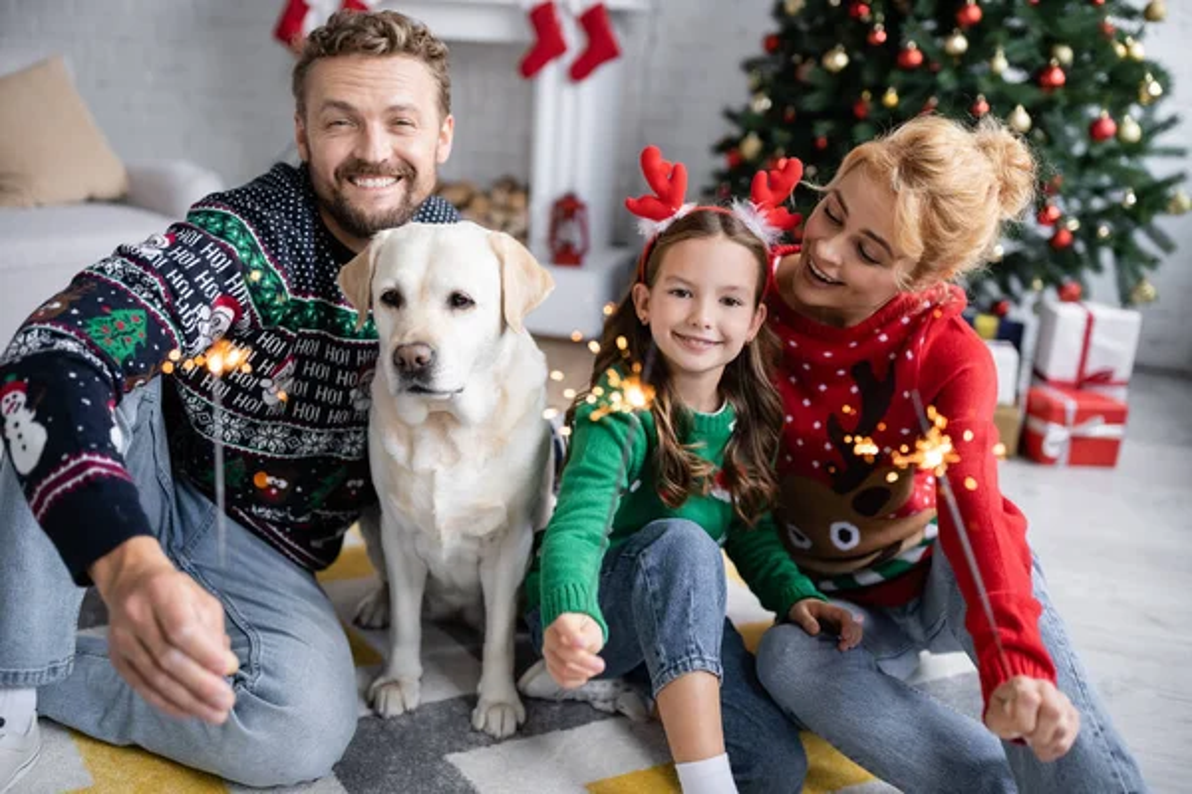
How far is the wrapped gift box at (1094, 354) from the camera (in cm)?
302.0
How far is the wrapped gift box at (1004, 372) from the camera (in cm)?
294.7
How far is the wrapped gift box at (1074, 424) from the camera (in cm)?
295.5
